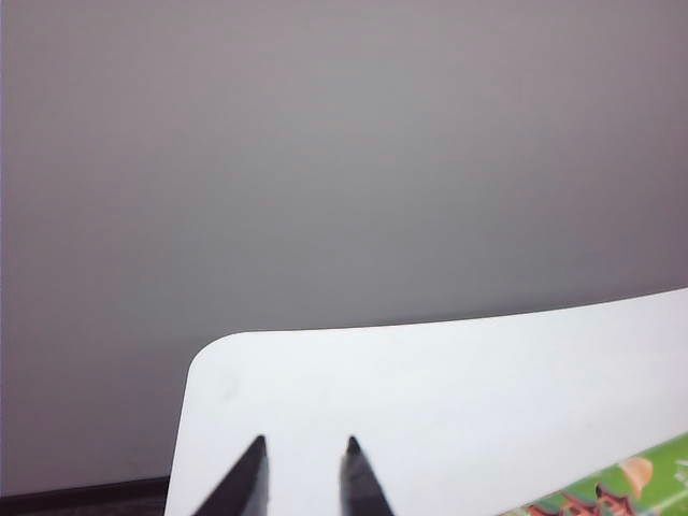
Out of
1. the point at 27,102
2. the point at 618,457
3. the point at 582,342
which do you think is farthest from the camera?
the point at 27,102

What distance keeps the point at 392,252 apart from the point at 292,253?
0.562 ft

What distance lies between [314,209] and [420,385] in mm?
412

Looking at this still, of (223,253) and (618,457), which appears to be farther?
(223,253)

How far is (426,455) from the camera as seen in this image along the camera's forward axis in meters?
0.365

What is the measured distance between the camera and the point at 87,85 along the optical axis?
2.093 ft

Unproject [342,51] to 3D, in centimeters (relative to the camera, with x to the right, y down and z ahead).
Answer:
(-1.5, -28.3, 66.6)

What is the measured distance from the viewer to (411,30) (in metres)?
0.668

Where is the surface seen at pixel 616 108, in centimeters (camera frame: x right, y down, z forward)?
(41.6, -23.9, 77.6)

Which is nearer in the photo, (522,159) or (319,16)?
(319,16)

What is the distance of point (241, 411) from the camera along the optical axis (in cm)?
40.7

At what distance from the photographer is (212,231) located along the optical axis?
2.514ft

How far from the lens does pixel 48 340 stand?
82.5 centimetres

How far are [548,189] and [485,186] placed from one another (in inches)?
4.53

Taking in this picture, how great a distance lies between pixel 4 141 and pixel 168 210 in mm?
222

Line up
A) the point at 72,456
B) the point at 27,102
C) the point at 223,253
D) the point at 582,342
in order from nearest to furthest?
the point at 582,342 → the point at 27,102 → the point at 223,253 → the point at 72,456

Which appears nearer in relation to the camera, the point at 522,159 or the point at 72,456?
the point at 522,159

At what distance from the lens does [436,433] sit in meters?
0.382

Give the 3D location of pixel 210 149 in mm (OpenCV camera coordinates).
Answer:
(-205, -157, 703)

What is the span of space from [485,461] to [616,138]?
2.142 ft

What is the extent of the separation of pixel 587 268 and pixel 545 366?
56.2 cm

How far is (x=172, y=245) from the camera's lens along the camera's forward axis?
769 millimetres

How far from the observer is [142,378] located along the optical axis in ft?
2.952
